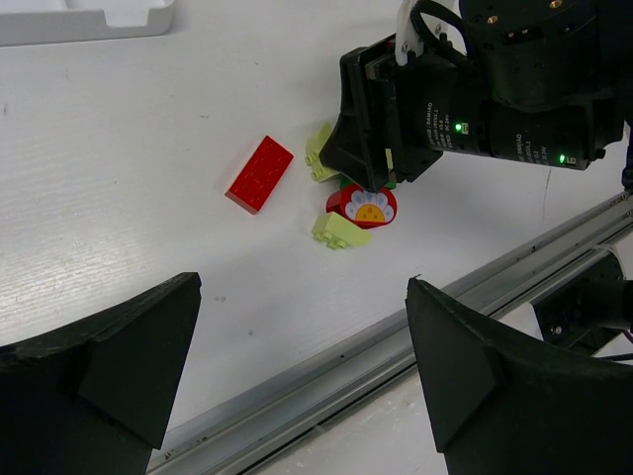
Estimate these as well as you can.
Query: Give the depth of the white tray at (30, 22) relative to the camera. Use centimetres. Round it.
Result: Approximately 27 cm
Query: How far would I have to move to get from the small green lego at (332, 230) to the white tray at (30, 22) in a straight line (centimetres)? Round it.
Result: Approximately 27 cm
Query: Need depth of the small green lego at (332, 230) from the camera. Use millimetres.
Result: Approximately 352 mm
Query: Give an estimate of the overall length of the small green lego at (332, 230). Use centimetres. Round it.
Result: Approximately 5 cm
